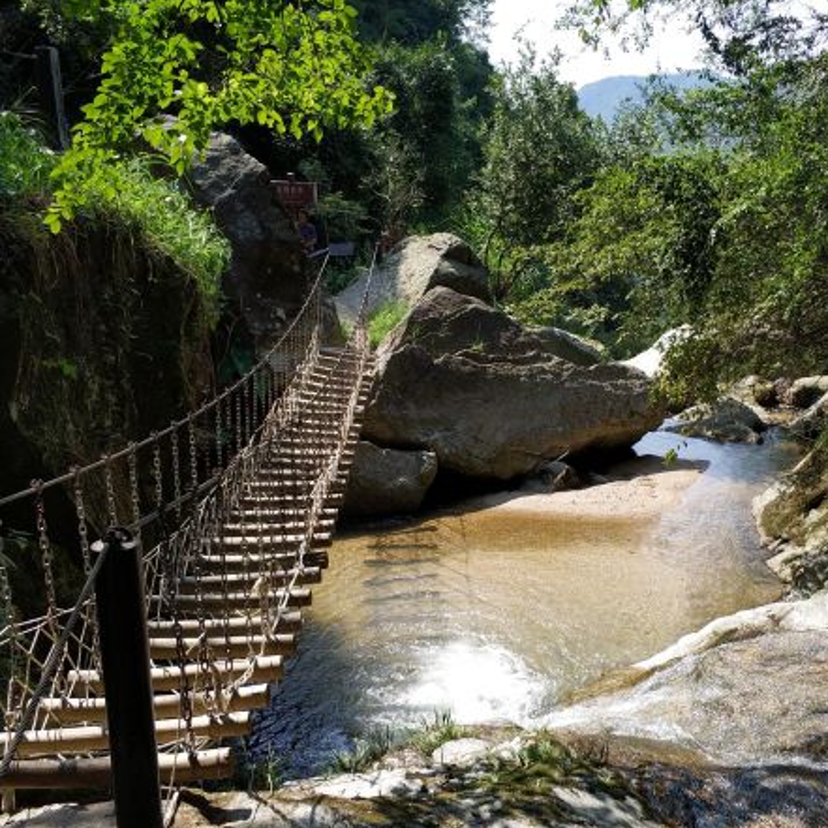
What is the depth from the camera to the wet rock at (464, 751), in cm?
346.3
